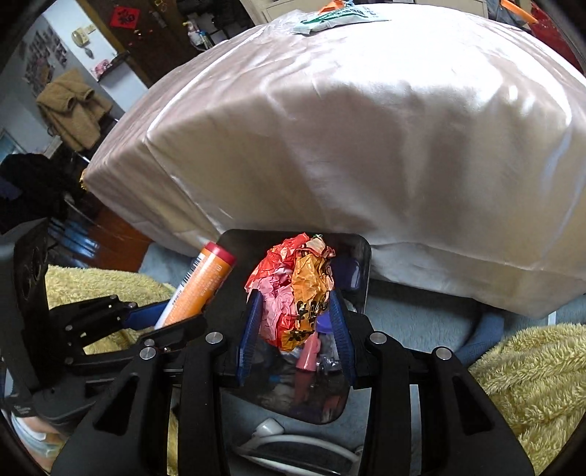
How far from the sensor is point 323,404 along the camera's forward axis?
0.162 m

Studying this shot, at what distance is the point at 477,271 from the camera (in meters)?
0.191

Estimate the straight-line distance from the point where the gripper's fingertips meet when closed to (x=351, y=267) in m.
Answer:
0.102

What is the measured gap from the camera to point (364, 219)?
19.8 cm

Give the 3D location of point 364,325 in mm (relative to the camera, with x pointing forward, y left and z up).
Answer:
(86, -30, -35)

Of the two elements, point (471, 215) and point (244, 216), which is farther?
point (244, 216)

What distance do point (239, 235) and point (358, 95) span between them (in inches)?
8.54

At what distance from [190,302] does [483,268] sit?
286 millimetres

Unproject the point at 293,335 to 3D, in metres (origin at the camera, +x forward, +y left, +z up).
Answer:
(0.105, 0.000, -0.047)

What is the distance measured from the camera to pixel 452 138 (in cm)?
9.5

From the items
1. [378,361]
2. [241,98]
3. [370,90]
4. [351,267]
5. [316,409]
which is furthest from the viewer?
[351,267]

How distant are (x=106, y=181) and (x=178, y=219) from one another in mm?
171

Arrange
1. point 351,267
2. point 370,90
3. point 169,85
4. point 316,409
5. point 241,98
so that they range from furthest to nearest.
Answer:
point 169,85, point 351,267, point 316,409, point 241,98, point 370,90

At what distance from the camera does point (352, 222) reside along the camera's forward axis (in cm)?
20.9

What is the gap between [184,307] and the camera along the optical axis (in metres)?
0.144

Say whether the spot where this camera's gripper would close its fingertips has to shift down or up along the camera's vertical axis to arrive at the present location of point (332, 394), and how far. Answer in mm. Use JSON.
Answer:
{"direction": "down", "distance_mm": 99}

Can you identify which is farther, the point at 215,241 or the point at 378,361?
the point at 215,241

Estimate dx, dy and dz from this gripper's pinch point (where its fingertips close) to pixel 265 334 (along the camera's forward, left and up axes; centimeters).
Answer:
(-2.1, 1.5, -1.1)

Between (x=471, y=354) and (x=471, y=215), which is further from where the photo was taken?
(x=471, y=354)

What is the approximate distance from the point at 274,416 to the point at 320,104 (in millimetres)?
500

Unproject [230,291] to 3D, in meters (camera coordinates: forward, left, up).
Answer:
(0.251, 0.072, -0.058)

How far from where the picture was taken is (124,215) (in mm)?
415

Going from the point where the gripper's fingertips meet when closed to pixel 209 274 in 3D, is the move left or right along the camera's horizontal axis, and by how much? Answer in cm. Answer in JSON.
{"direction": "left", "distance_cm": 6.1}

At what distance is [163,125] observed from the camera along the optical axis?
172mm

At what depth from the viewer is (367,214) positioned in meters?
0.191

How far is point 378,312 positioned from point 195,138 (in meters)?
0.390

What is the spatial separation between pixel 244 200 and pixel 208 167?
0.053m
